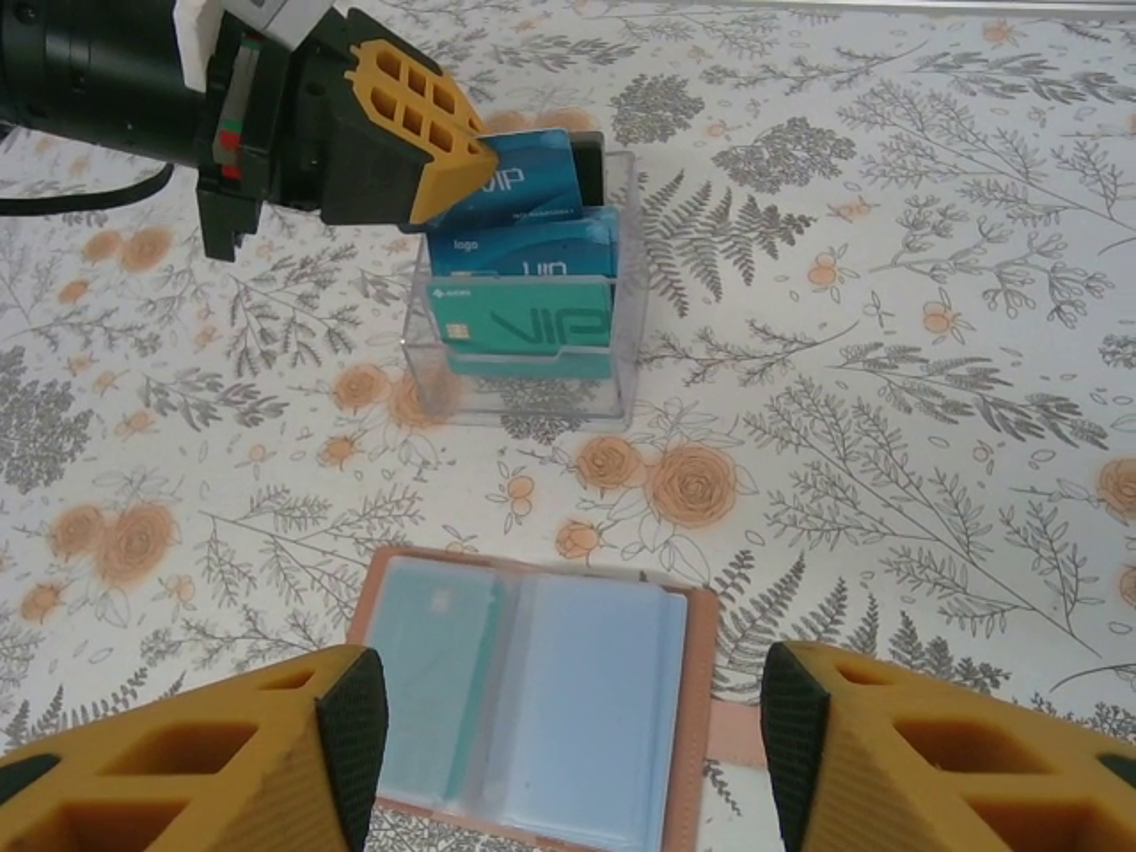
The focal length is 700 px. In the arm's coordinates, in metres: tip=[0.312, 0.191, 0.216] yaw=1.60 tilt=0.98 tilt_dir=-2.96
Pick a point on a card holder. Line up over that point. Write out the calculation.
Card holder: at (700, 710)
Spot straight below the gripper: (692, 761)
Gap right in the image ≈ 0.005 m
Gap up in the image ≈ 0.018 m
Image right, in the arm's axes = (cos(yaw), sin(yaw)) = (cos(1.60), sin(1.60)) = (-0.029, 1.000)
Image up, in the arm's axes = (-sin(yaw), cos(yaw)) = (-1.000, -0.029)
Move = gap right * image right + gap up * image up = 0.005 * (-0.029, 1.000) + 0.018 * (-1.000, -0.029) = (-0.018, 0.004) m
New position = tip + move = (0.312, 0.191) + (-0.018, 0.004) = (0.294, 0.195) m
Length of the move = sqrt((-0.018)^2 + 0.004^2) = 0.018 m
Lined up before the move (within 0.02 m)? 0.018 < 0.02, so yes
